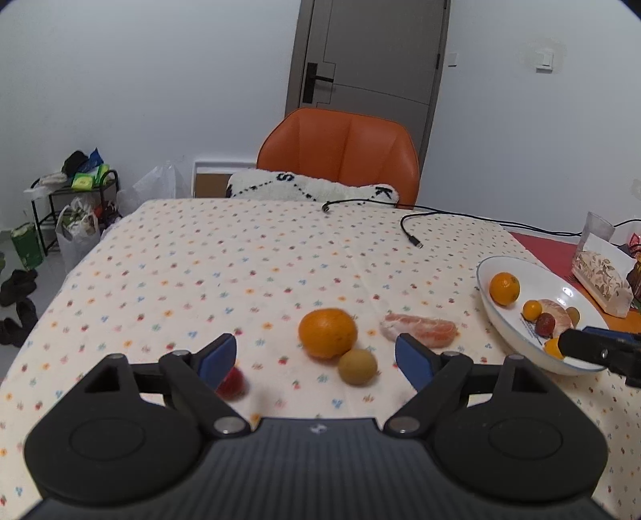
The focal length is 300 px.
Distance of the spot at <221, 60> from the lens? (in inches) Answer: 50 in
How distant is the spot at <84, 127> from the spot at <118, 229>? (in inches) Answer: 65 in
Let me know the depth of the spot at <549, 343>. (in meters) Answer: 0.23 m
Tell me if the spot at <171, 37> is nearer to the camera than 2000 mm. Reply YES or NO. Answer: YES
